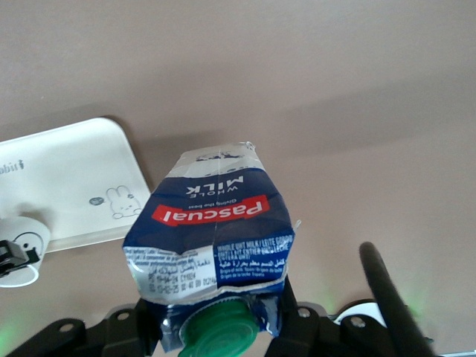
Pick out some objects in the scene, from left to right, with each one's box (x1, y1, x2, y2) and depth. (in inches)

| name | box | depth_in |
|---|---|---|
| white cup | [0, 216, 51, 288] | 18.8 |
| white tray | [0, 118, 149, 252] | 19.0 |

